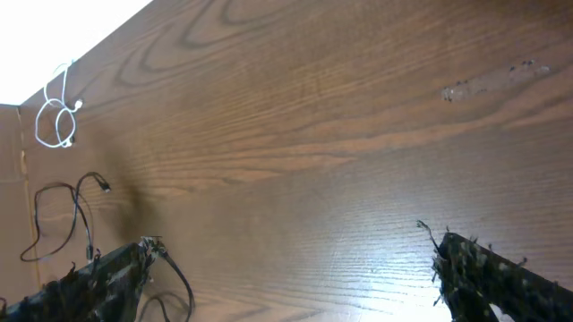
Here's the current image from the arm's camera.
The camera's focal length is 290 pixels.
**Distance from camera to the point at column 544, row 63 minus distance to the point at column 485, row 298: what is it? Use mm.**
171mm

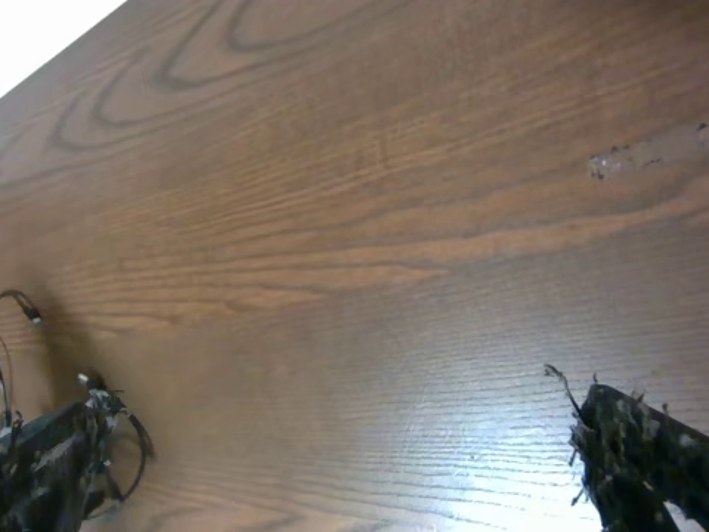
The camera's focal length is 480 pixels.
**Distance from camera to the point at column 21, row 309 minus distance to the point at column 680, row 497: what is it? Use mm.**
533mm

